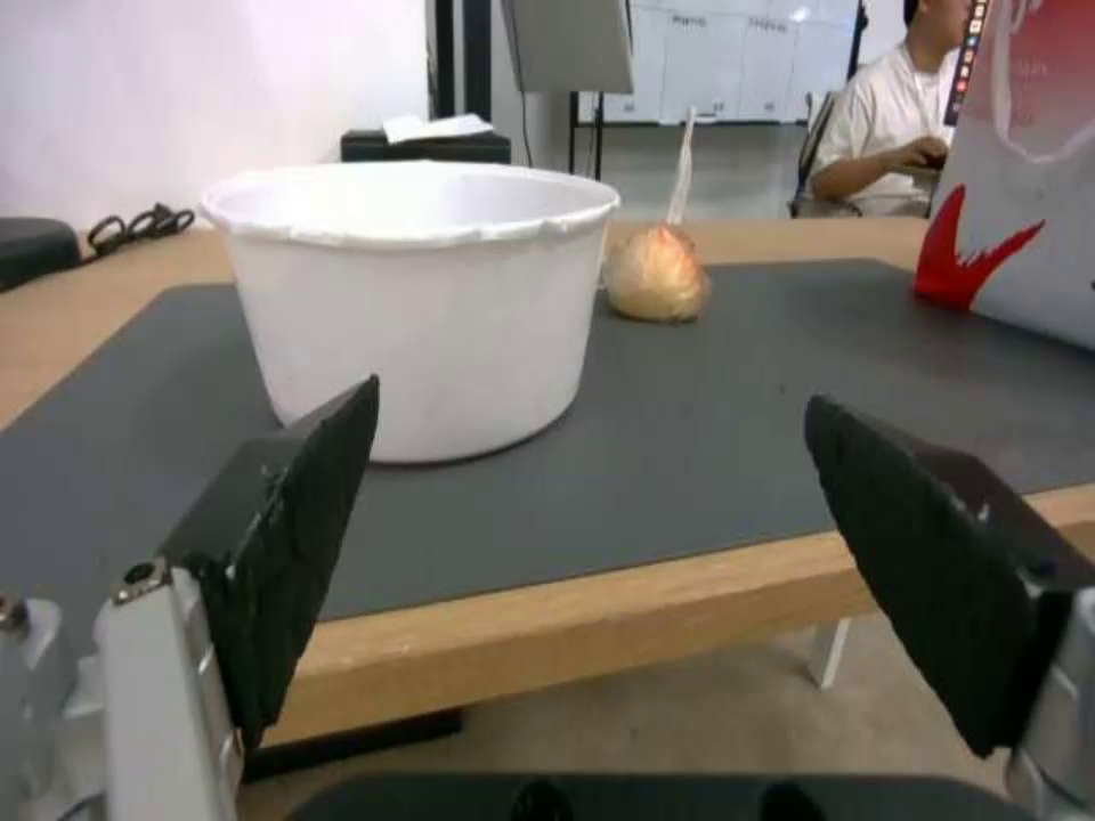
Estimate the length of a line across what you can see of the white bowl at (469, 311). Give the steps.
True span: about 18.2 cm
Endpoints: (244, 311), (591, 311)
Span in pixels = 591 - 244 = 347 px
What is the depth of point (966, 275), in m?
0.52
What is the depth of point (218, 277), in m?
0.55
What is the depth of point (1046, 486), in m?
0.31
